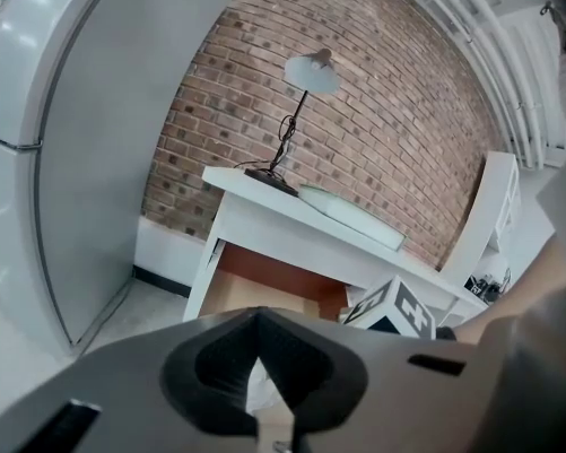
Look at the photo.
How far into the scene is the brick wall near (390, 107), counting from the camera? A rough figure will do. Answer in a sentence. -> Seen from the camera, the brick wall near (390, 107) lies at a depth of 73 cm.
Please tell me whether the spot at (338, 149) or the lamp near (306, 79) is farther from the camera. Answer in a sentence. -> Of the spot at (338, 149) and the lamp near (306, 79), the one sitting further away is the spot at (338, 149).
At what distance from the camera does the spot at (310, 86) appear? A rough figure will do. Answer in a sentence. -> The spot at (310, 86) has a depth from the camera of 37 cm.
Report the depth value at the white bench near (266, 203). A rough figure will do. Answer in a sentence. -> From the lens, the white bench near (266, 203) is about 17 cm away.
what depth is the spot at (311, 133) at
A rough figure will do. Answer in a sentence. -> From the viewpoint of this photo, the spot at (311, 133) is 71 cm away.
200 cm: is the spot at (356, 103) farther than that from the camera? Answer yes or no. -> no
